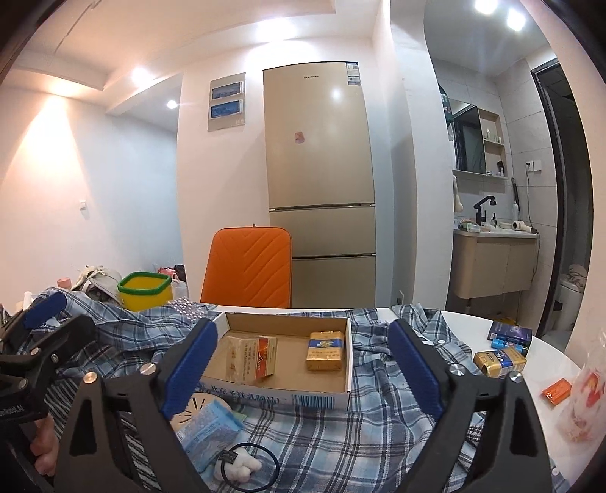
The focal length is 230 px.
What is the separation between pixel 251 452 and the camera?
17.4cm

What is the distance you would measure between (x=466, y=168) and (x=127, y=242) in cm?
366.5

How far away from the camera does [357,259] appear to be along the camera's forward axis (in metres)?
1.13

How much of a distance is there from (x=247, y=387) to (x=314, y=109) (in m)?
1.17

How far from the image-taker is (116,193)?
209.5cm

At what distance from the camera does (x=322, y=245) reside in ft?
3.73

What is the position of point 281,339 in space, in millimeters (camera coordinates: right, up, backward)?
(-38, -150, -402)

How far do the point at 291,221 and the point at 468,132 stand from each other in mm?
1572

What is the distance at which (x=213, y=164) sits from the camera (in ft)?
5.30

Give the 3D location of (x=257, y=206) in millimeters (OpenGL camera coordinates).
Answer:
(-330, 360, -1653)

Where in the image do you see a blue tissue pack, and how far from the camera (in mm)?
(210, 426), 157 mm

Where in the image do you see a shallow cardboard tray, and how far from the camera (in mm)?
[280, 394], 231 mm

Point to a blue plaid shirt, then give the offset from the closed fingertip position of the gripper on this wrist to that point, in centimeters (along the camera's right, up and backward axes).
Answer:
(378,409), offset (8.9, -14.5, -9.2)

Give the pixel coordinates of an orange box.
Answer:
(556, 390)

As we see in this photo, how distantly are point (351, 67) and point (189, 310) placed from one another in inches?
51.76

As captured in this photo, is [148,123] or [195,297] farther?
[148,123]

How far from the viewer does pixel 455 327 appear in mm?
377

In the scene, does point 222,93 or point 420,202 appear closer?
point 420,202

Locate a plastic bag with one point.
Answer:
[583,402]

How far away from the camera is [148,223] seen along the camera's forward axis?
268.6 centimetres

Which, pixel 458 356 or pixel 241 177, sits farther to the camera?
pixel 241 177

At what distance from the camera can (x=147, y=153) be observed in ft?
8.14
